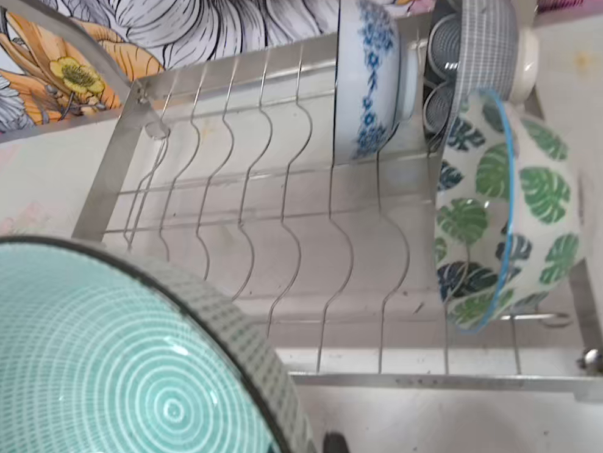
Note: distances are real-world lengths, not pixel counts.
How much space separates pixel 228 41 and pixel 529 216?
0.416 m

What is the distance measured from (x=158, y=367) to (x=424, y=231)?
240 millimetres

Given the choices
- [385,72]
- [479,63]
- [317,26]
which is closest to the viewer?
[479,63]

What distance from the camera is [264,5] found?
1.453ft

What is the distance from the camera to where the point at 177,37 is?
485 millimetres

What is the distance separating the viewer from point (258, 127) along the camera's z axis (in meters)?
0.382

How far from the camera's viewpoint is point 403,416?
0.266 meters

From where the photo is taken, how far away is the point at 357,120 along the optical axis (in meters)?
0.272

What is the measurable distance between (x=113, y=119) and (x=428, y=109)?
43.3cm

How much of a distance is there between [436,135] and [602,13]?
226 mm

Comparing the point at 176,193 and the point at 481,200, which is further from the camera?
the point at 176,193

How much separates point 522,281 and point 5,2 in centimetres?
40.0

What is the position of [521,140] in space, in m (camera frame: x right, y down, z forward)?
(0.096, -0.035, 0.177)

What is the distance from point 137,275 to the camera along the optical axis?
0.270ft

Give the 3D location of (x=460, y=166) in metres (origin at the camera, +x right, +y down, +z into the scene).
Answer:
(0.105, -0.036, 0.269)

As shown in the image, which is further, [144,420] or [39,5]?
[39,5]

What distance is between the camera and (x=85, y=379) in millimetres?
123

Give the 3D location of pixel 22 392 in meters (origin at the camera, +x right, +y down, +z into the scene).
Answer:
(-0.079, 0.044, 0.118)

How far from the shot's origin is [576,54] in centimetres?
36.0

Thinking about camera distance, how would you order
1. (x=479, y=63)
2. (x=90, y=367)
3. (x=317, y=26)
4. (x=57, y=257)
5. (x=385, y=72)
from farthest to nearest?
(x=317, y=26), (x=385, y=72), (x=479, y=63), (x=90, y=367), (x=57, y=257)

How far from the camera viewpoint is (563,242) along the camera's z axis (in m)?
0.177

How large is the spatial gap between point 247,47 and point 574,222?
41.4cm

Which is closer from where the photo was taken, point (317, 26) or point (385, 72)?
point (385, 72)
